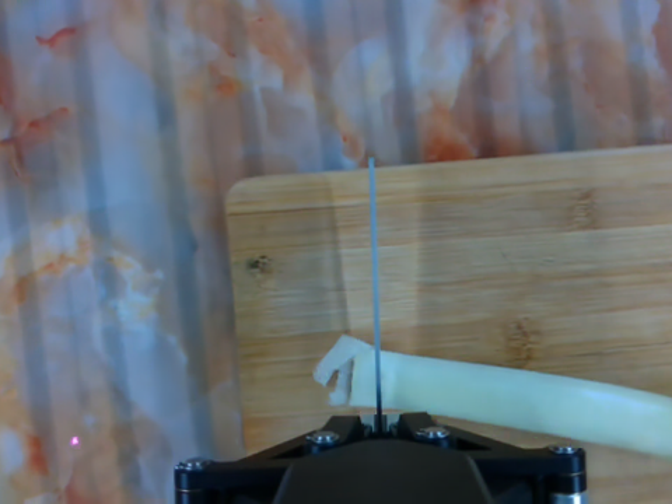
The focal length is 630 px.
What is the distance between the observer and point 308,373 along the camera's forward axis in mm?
308

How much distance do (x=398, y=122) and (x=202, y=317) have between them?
0.464 feet

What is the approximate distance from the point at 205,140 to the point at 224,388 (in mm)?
127

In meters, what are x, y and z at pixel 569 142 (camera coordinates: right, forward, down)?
(0.120, 0.318, -0.056)

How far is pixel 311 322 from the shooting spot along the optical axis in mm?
308

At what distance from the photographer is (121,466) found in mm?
332

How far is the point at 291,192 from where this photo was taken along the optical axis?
31.2 centimetres

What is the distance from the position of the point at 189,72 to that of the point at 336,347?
15.9 cm

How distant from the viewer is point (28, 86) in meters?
0.336

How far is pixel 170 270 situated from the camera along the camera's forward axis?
0.331 m

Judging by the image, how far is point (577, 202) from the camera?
301 mm

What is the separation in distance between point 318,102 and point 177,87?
7.2 centimetres

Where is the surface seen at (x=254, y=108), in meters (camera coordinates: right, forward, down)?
(-0.042, 0.329, -0.073)

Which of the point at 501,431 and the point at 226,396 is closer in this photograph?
the point at 501,431

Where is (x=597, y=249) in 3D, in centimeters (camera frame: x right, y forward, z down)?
(12.7, 30.0, -0.1)

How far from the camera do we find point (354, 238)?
0.307m

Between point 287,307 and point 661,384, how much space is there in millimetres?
186

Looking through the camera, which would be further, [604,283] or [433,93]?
[433,93]

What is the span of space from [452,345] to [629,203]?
0.110 meters

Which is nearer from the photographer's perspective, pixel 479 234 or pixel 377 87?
pixel 479 234

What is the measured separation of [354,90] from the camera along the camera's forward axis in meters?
0.326
